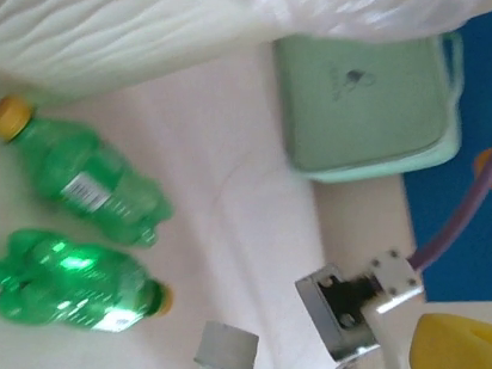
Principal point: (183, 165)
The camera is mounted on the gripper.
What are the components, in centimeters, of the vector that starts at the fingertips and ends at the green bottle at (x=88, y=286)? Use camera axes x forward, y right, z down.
(22.3, -6.5, 4.7)
